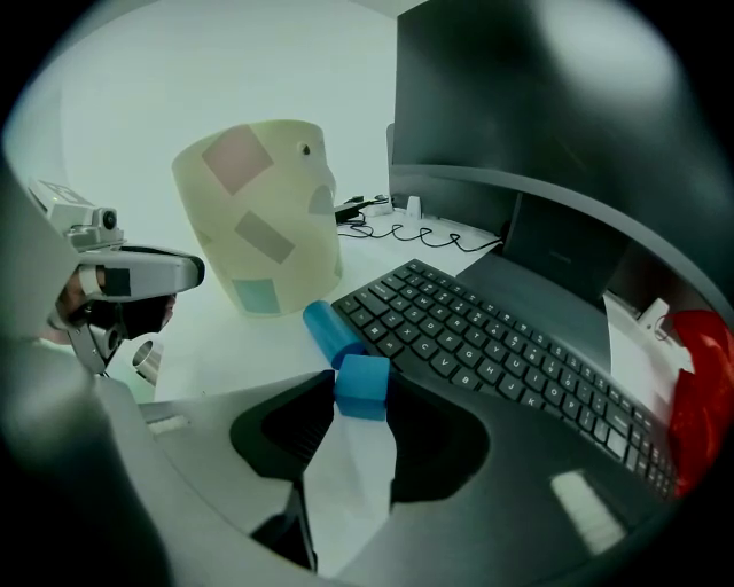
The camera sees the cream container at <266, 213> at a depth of 12.6 centimeters.
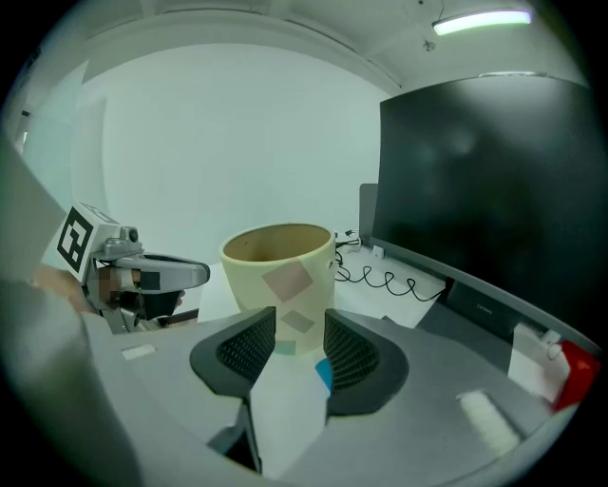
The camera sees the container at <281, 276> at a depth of 14.3 centimeters.
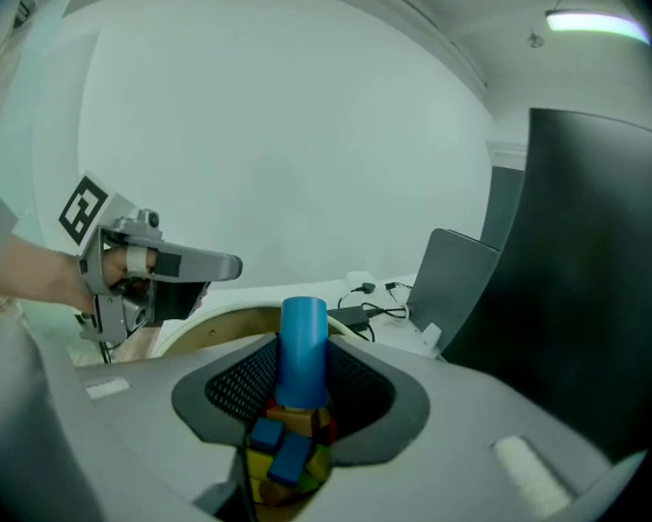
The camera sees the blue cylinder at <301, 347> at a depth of 9.7 centimeters.
